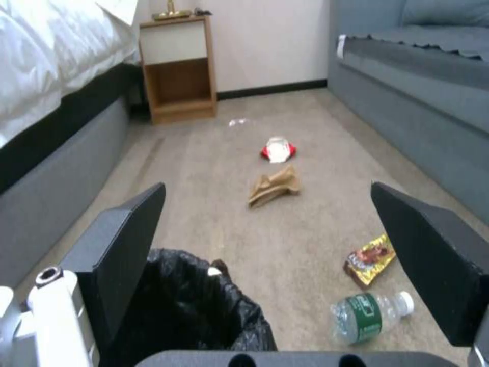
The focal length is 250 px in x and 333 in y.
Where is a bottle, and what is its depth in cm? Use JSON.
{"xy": [365, 315], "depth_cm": 43.6}
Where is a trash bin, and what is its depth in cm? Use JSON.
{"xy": [184, 307], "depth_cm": 26.7}
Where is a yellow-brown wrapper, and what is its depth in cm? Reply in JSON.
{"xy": [365, 263], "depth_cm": 58.6}
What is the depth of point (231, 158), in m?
1.103
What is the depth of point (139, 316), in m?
0.277
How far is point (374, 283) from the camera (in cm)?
55.9
